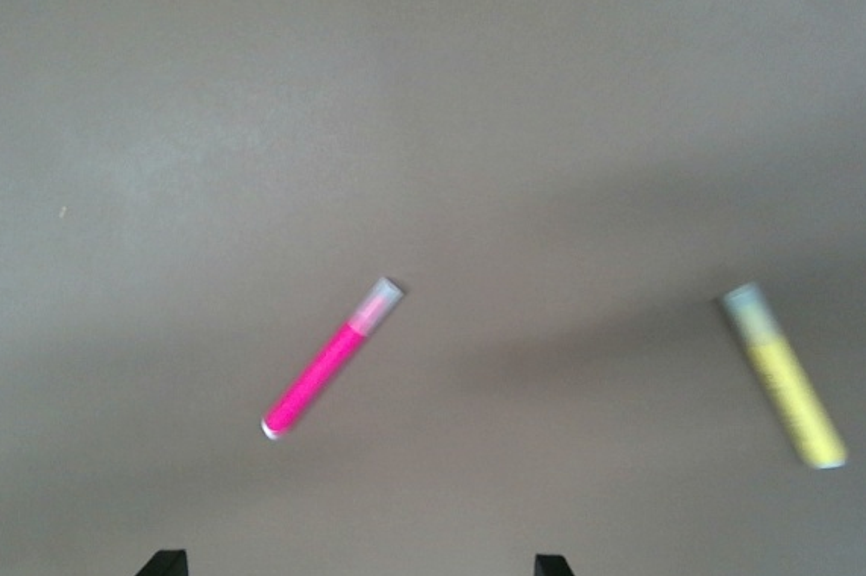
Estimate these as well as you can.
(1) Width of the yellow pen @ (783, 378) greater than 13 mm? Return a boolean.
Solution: True
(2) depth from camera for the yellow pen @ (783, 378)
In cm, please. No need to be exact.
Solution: 36 cm
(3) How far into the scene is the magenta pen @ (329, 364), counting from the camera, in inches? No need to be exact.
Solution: 15 in
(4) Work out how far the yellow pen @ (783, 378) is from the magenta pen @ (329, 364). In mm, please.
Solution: 281 mm
